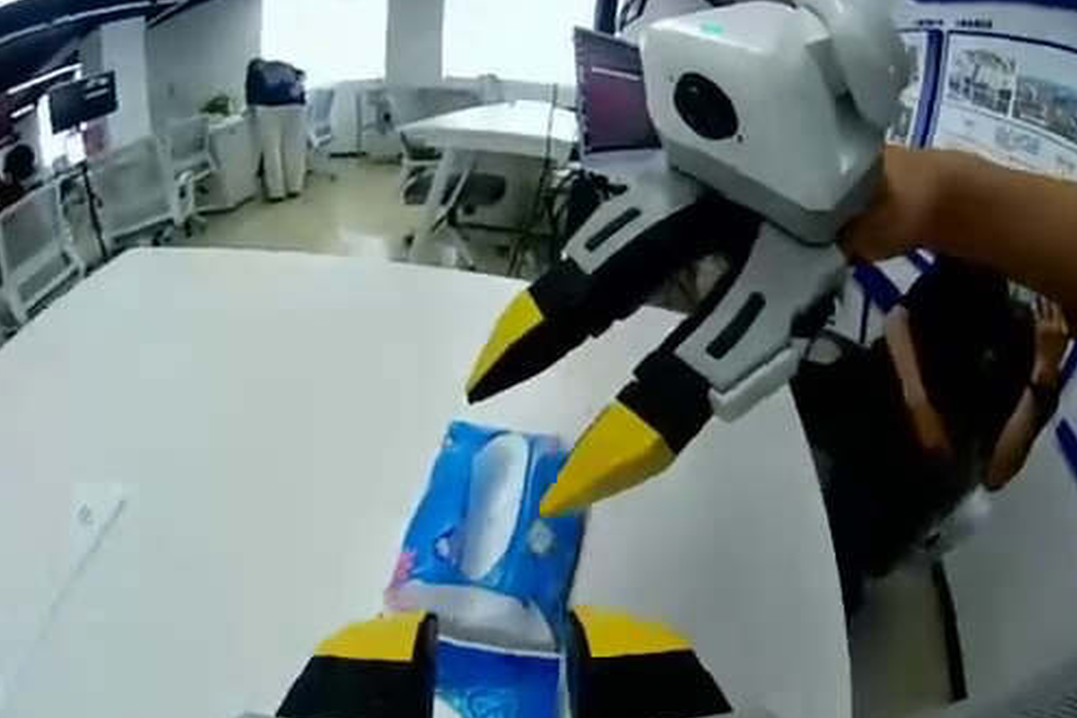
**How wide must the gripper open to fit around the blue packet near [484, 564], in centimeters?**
9.7cm

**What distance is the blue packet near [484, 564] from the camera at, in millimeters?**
228mm

